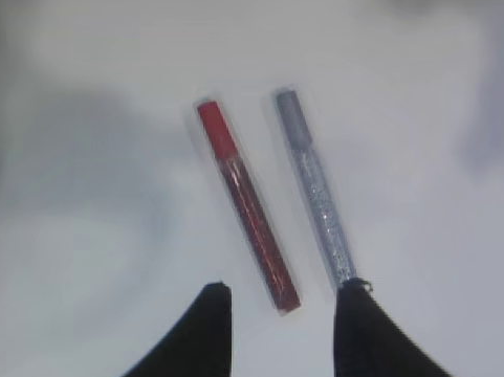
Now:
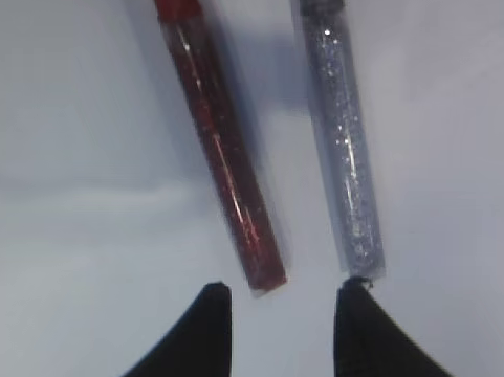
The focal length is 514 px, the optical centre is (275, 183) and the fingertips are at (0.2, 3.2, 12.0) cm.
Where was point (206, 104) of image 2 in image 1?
[243, 197]
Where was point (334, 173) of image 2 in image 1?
[321, 232]
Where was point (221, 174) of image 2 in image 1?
[254, 236]
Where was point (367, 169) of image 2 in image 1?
[339, 226]
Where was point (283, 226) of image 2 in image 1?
[294, 269]
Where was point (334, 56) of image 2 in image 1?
[310, 166]
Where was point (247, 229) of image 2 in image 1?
[272, 269]
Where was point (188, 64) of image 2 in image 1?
[232, 178]
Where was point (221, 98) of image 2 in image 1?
[250, 193]
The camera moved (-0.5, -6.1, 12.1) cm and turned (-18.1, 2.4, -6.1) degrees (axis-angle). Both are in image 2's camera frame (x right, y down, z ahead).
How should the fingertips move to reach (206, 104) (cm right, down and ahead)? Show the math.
Same point in image 1: (243, 197)
Lens distortion: small
Corrected for the turn = (243, 197) rotated by (18.1, -2.4, 6.1) degrees = (227, 25)
Disparity in y = 25 − 104 = -79 px
Pixels from centre = 25 − 183 = -158 px
Depth = (focal length × move down − pixels from centre × move ahead) ÷ disparity = (514 × (-6.1) − (-158) × 12.1) ÷ (-79) = (-3135.4 − (-1911.8)) ÷ (-79) = -1223.6 ÷ (-79) = 15.5 cm
Right of the camera = (x − centre x) × depth ÷ focal length = (206 − 275) × 15.5 ÷ 514 = -2.1 cm
Down from the camera = (y − centre y) × depth ÷ focal length = (104 − 183) × 15.5 ÷ 514 = -2.4 cm
From the fingertips = (right, down, depth) − fingertips = (-2.1, -2.4, 15.5) − (0.2, 3.2, 12.0) = (-2.3, -5.6, 3.5) cm
Between the fingers? no
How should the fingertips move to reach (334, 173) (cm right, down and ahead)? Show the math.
Same point in image 1: (321, 232)
Lens distortion: small
Corrected for the turn = (321, 232) rotated by (18.1, -2.4, 6.1) degrees = (303, 72)
Disparity in y = 72 − 173 = -101 px
Pixels from centre = 72 − 183 = -111 px
Depth = (focal length × move down − pixels from centre × move ahead) ÷ disparity = (514 × (-6.1) − (-111) × 12.1) ÷ (-101) = (-3135.4 − (-1343.1)) ÷ (-101) = -1792.3 ÷ (-101) = 17.7 cm
Right of the camera = (x − centre x) × depth ÷ focal length = (334 − 275) × 17.7 ÷ 514 = 2.0 cm
Down from the camera = (y − centre y) × depth ÷ focal length = (173 − 183) × 17.7 ÷ 514 = -0.3 cm
From the fingertips = (right, down, depth) − fingertips = (2.0, -0.3, 17.7) − (0.2, 3.2, 12.0) = (1.8, -3.5, 5.7) cm
Between the fingers? no
